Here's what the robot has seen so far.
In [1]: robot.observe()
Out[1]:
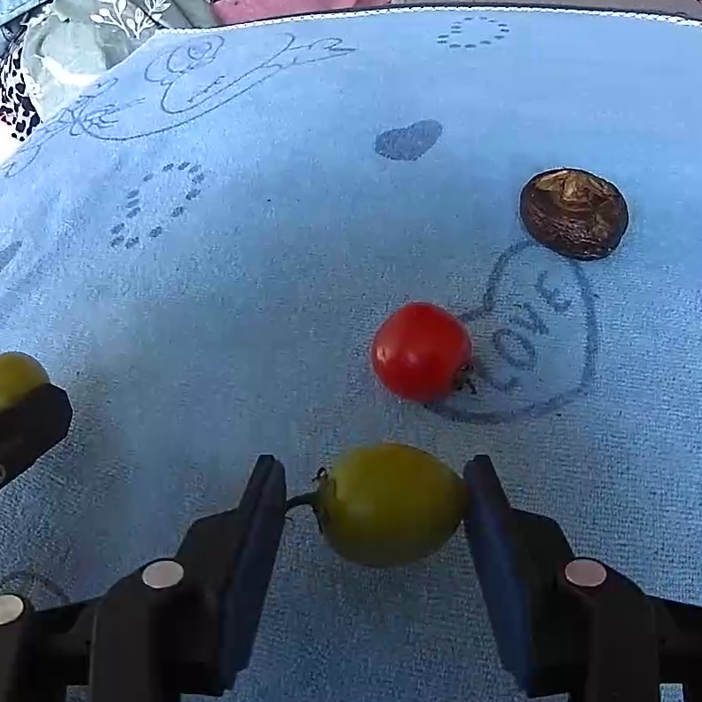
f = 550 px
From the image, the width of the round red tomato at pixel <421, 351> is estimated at 1 inch.
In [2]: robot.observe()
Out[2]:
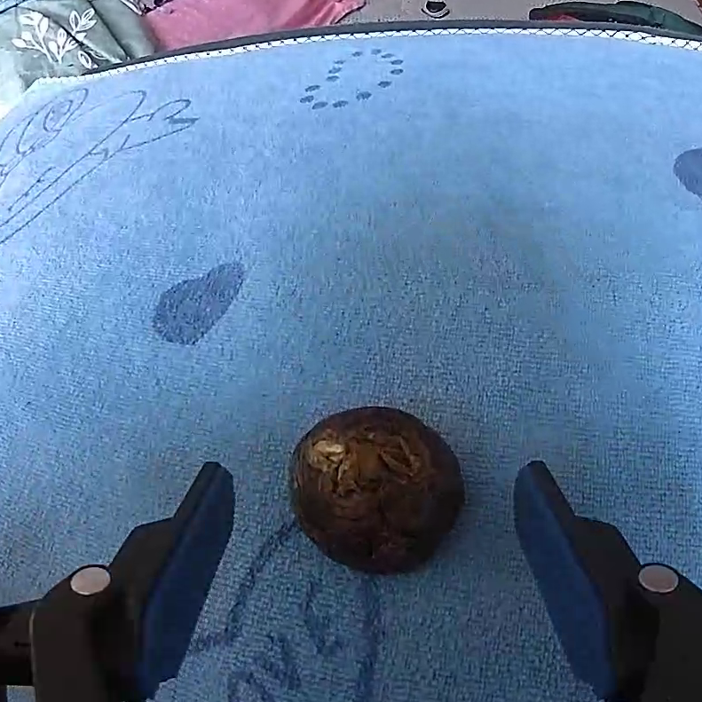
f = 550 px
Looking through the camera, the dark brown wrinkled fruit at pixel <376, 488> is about 5 inches away.
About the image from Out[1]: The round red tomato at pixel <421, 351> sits 6 inches from the camera.
